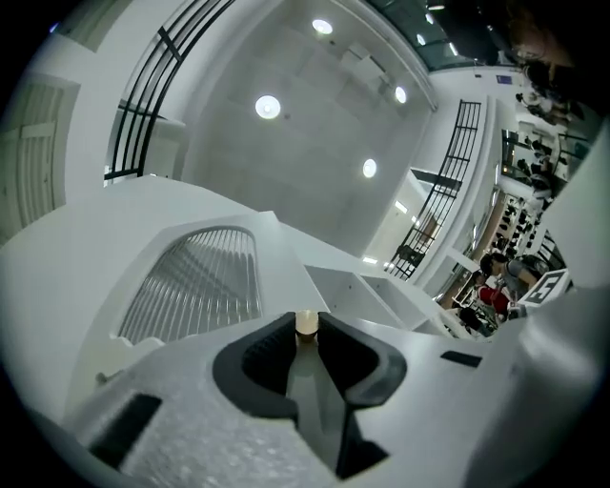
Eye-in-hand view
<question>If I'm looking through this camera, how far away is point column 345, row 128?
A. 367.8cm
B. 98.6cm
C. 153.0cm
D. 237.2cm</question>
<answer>A. 367.8cm</answer>
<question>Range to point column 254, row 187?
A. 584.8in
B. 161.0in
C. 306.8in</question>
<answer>B. 161.0in</answer>
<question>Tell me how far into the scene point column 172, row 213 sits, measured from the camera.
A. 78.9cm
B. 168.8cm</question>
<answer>A. 78.9cm</answer>
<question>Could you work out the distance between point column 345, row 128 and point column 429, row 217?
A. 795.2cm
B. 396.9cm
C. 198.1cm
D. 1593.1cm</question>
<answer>B. 396.9cm</answer>
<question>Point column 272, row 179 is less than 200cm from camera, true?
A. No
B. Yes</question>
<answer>A. No</answer>
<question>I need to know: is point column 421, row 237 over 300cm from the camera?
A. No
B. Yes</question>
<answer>B. Yes</answer>
